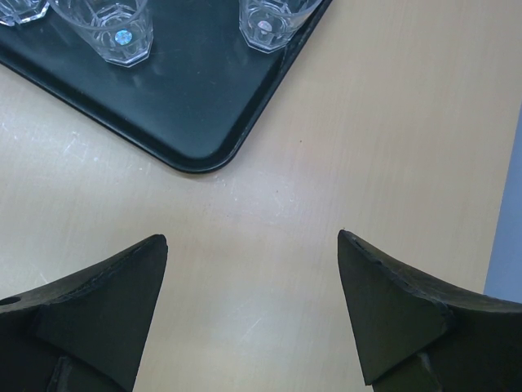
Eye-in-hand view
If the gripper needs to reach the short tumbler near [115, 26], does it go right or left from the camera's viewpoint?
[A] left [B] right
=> A
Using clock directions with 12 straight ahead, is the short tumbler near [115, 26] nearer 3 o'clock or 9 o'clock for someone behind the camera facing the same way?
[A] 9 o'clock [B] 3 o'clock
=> A
